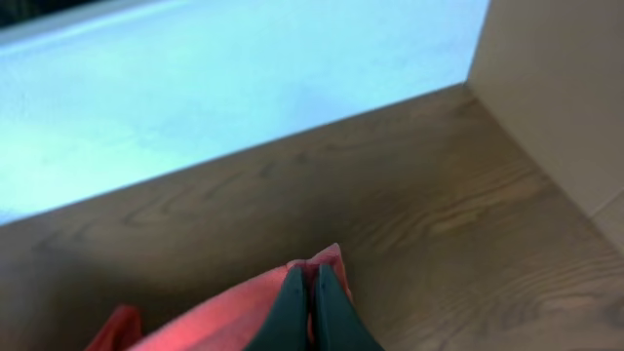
> Who's farther from the camera here, point <521, 317> or point <184, 308>? Tell me briefly.
My answer is point <184, 308>.
> Would point <530, 191> be farther from the viewpoint than point <599, 175>?
Yes
> So how far is point <326, 247> from point <184, 308>? Tell me briefly.
~28.4 cm
> Could you check which is nearer to the camera, point <241, 181> or point <326, 247>? Tell me briefly.
I'd say point <326, 247>.
> From this vantage point, how far off is point <214, 76>? Tell me briefly.
It's about 58.6 cm away.
> Could you tell me how far apart point <521, 317> and point <599, 175> really are? Tell me briefly.
Somewhere around 26.3 cm.
